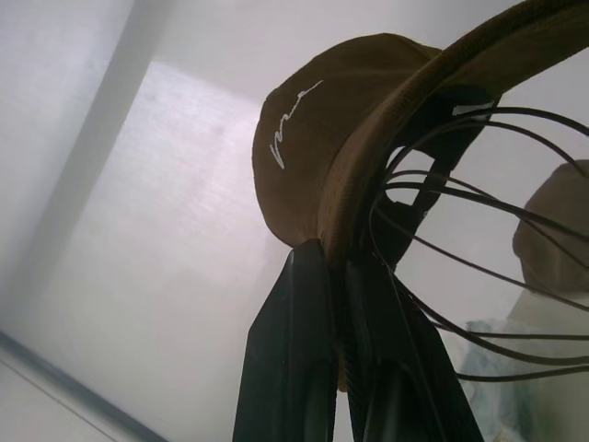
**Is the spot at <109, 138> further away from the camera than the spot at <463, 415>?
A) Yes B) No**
A) Yes

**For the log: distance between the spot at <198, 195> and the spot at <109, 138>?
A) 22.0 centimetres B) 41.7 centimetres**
A) 22.0 centimetres

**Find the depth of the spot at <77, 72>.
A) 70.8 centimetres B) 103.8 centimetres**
A) 70.8 centimetres

